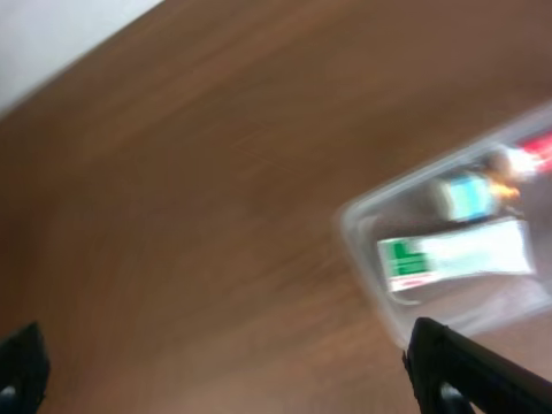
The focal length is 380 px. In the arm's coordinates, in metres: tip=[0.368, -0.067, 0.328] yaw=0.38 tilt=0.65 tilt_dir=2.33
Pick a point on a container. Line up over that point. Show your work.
Container: pixel (478, 304)
Spot straight below the gripper: (311, 278)
Gap right in the picture ≈ 0.167 m
Gap up in the picture ≈ -0.022 m
Picture right, in the arm's axes = (cos(yaw), sin(yaw)) = (cos(0.38), sin(0.38)) = (0.929, 0.371)
Picture up, in the arm's axes = (-sin(yaw), cos(yaw)) = (-0.371, 0.929)
Move = gap right × picture right + gap up × picture up = 0.167 × (0.929, 0.371) + (-0.022) × (-0.371, 0.929) = (0.163, 0.042) m
Goal = tip + move = (0.368, -0.067) + (0.163, 0.042) = (0.531, -0.025) m
Distance to move = √(0.163² + 0.042²) = 0.168 m
Already lined up (within 0.02 m)? 0.168 ≥ 0.02, so no
